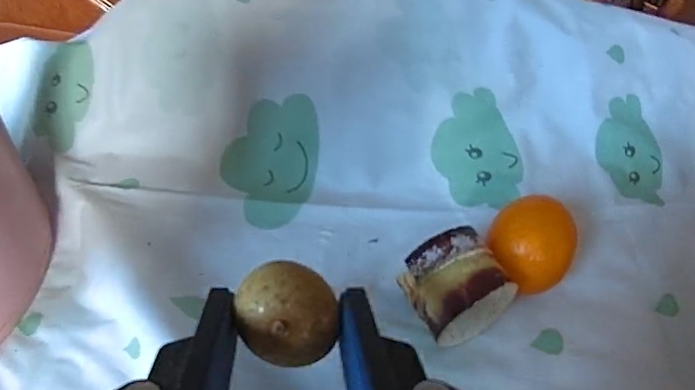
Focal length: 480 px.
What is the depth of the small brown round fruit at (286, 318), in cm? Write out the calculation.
Physical size ≈ 2.5 cm
Edges: (286, 260), (286, 367)
Apparent size = 367 − 260 = 107 px
Distance = focal length × physical size ÷ apparent size = 480 × 2.5 ÷ 107 = 11.2 cm
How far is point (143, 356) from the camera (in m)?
0.14
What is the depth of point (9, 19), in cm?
108.0
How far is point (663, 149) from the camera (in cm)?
20.3
